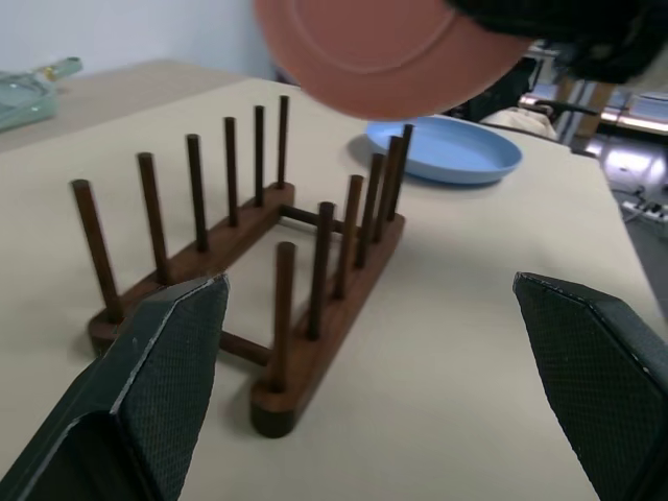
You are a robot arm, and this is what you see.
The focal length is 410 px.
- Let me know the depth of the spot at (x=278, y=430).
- 0.183 m
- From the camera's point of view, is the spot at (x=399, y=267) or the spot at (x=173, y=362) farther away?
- the spot at (x=399, y=267)
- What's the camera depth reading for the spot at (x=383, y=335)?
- 0.247 m
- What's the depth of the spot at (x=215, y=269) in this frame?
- 0.265 m
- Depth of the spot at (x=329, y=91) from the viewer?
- 0.267 m
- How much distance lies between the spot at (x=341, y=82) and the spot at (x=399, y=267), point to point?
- 0.134 m
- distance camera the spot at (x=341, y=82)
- 0.261 m
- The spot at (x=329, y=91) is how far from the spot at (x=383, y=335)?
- 0.159 m
